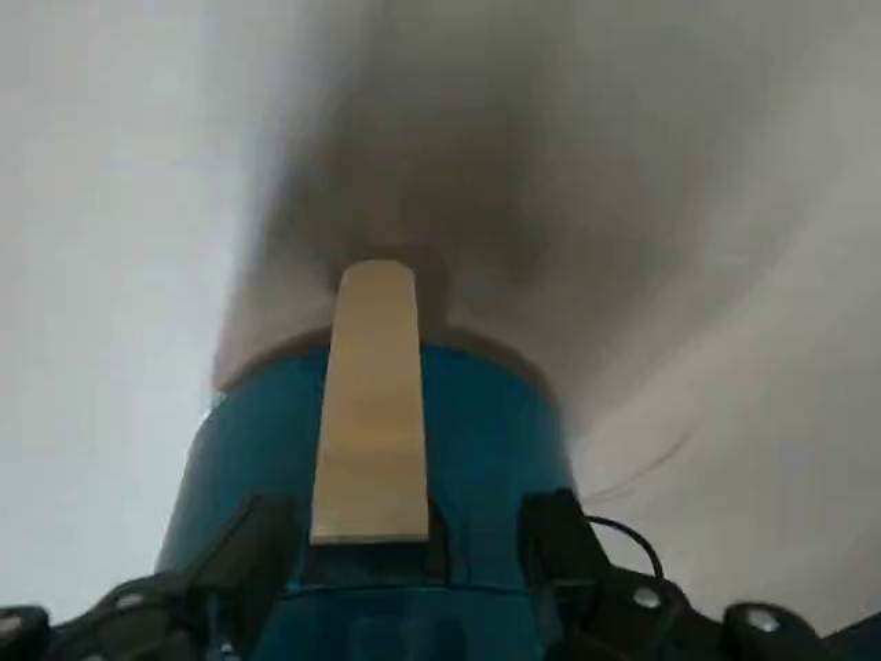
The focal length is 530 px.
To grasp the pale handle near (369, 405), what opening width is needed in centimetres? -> 3.4
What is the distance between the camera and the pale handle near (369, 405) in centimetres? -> 17.9
